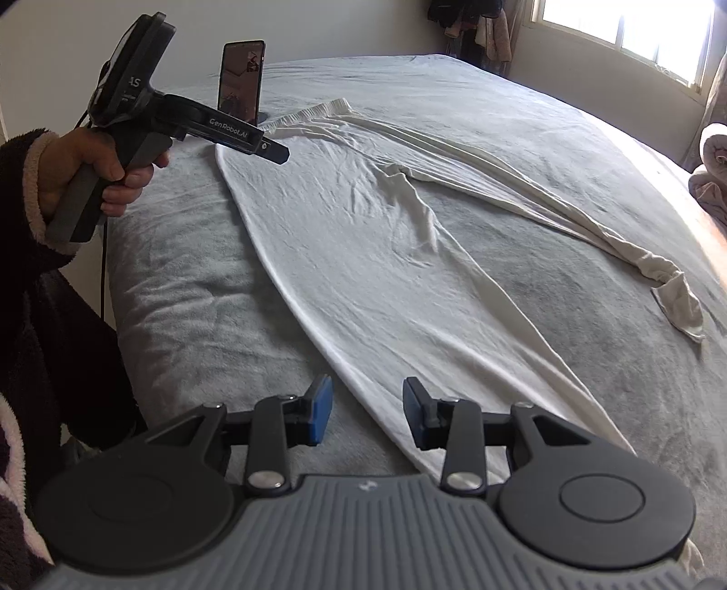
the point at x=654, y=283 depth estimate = 31.5cm
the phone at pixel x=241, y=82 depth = 45.9cm
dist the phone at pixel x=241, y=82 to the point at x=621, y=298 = 63.7cm
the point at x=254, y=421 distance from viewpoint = 7.9cm
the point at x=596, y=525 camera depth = 3.6cm
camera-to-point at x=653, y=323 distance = 27.1cm
